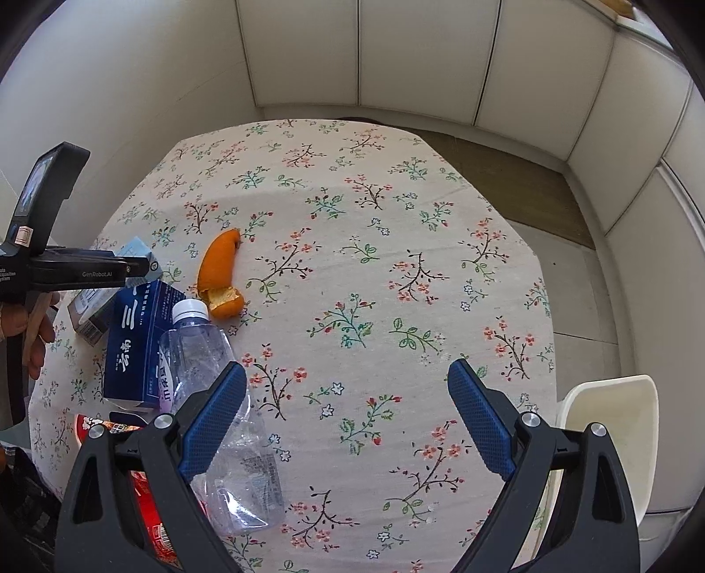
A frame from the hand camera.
In three-dimensional space, how far apart are the surface at (x=181, y=387) and the surface at (x=267, y=504), in inches?
4.1 inches

I want to know how far the surface at (x=435, y=461) is from the camera. Measure in inches.
6.4 inches

Any idea how far the surface at (x=358, y=432) is from the surface at (x=370, y=168), in inches?
11.3 inches

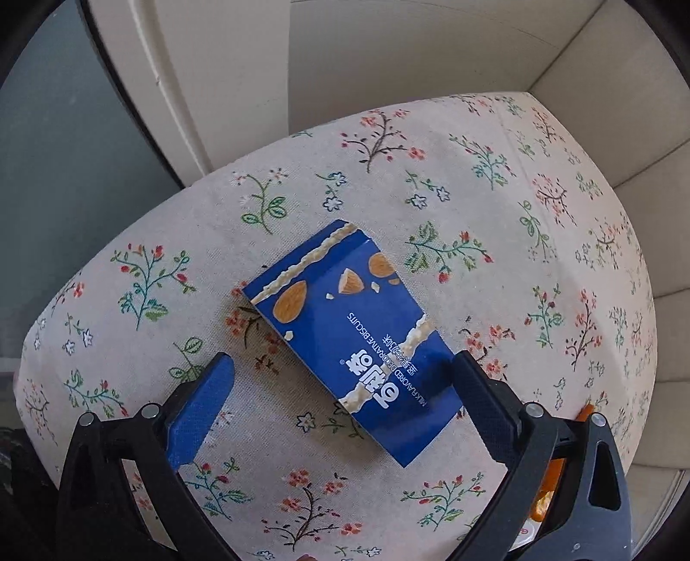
In three-dimensional space, how far apart are the surface at (x=340, y=336) and the surface at (x=209, y=175), in inches?
4.3 inches

I want to know how far the surface at (x=186, y=79) is from the camera. Measure in inches.
3.0 inches

Any idea how far the surface at (x=515, y=372) is from the surface at (x=486, y=140), in inches?
6.4 inches

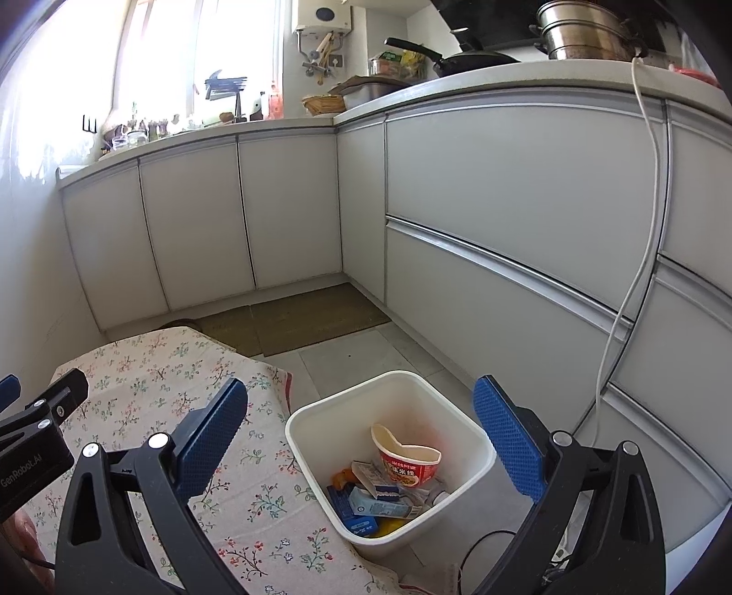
In three-dimensional space, how far apart are the surface at (x=168, y=114) and the surface at (x=456, y=392), in inches?
76.2 inches

I want to know how far the surface at (x=374, y=94) is from the camera. Measure in inches.
30.1 inches

Any idea how far the surface at (x=214, y=101) is from the surface at (x=145, y=229), in inches?
29.6 inches

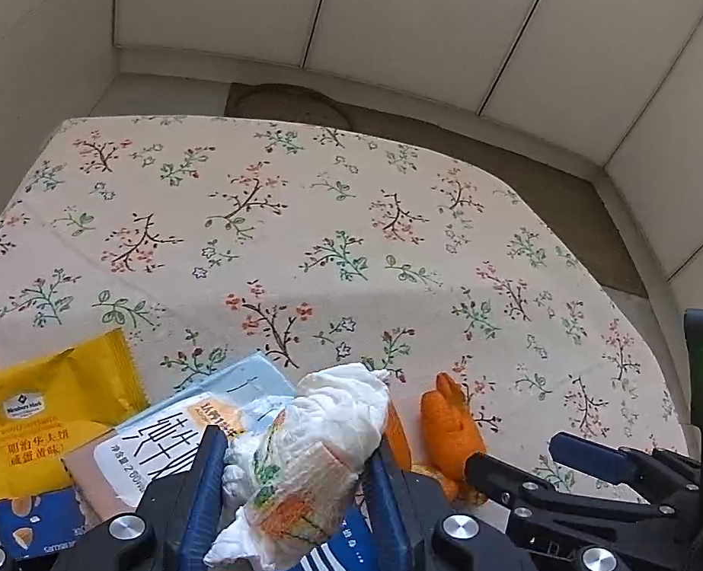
In three-dimensional space, how far apart are the surface at (x=641, y=247) and the surface at (x=132, y=337), in inches?
44.2 inches

I want to know how far the surface at (x=276, y=400) is from the camera. Measure in inches.
8.9 inches

Any idea how far the surface at (x=563, y=212) is from the surface at (x=438, y=249), in inches?
31.1 inches

